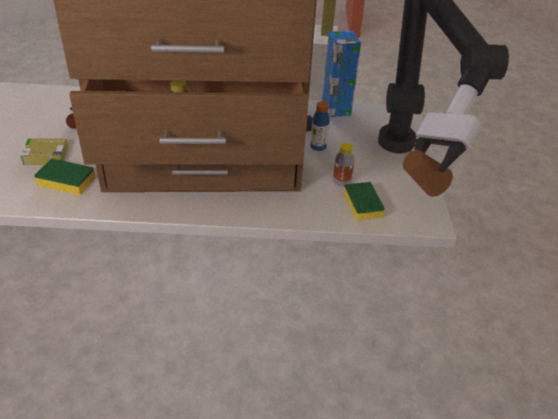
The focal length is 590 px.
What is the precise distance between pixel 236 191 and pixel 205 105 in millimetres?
349

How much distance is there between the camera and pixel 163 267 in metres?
2.36

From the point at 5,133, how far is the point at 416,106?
1.04 meters

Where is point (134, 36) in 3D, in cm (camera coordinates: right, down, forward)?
(-24.2, -29.1, 100.4)

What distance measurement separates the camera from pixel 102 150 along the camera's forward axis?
1.12 meters

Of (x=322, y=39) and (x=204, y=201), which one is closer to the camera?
(x=204, y=201)

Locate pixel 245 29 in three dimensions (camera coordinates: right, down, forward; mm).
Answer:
(-57, -305, 1006)

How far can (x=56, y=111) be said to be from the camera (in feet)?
5.30

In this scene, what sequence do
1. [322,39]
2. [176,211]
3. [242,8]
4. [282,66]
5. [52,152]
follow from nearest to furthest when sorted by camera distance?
[242,8], [282,66], [176,211], [52,152], [322,39]

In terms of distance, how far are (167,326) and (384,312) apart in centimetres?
80.5

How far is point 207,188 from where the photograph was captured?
136.2cm

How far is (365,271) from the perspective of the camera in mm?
2382

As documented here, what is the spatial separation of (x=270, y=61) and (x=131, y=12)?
0.804 feet

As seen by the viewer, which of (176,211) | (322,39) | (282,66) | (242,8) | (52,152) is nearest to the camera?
(242,8)

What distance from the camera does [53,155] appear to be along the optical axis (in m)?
1.42

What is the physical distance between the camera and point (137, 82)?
1264 millimetres

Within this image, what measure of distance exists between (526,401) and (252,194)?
1.26m

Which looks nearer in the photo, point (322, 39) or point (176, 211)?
point (176, 211)

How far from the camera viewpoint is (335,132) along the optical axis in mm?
1596

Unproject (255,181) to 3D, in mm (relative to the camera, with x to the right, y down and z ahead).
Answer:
(-54, -65, 1355)

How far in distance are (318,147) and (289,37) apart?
52.5 centimetres

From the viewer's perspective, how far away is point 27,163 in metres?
1.43
